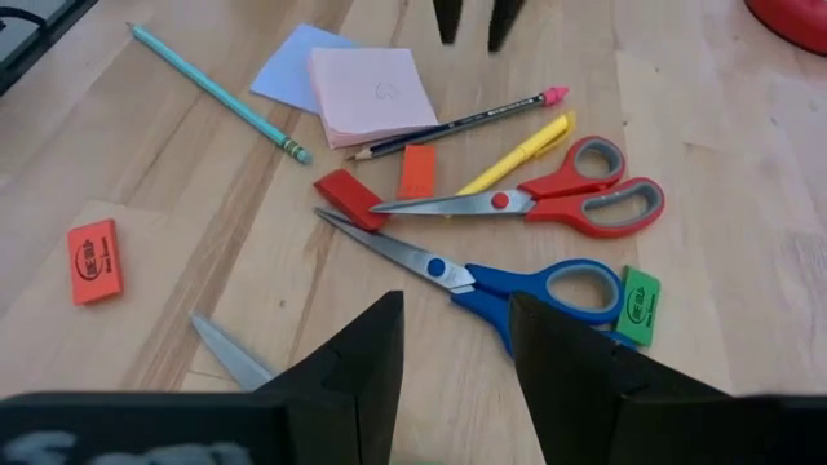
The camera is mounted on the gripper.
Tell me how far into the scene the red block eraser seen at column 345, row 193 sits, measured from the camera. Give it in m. The red block eraser seen at column 345, row 193 sits 0.25 meters from the camera.
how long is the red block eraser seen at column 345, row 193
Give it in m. The maximum extent of the red block eraser seen at column 345, row 193 is roughly 0.05 meters.
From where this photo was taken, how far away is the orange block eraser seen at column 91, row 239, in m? The estimated depth of the orange block eraser seen at column 91, row 239 from the camera is 0.22 meters.
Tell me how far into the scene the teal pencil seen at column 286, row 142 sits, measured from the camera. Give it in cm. From where the picture was taken, the teal pencil seen at column 286, row 142 is about 27 centimeters away.
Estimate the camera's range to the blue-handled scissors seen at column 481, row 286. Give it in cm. Along the camera's viewing axis, the blue-handled scissors seen at column 481, row 286 is 23 centimeters out.
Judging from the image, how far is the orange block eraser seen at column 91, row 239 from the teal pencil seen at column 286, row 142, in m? A string stretched from the orange block eraser seen at column 91, row 239 to the teal pencil seen at column 286, row 142 would measure 0.12 meters.
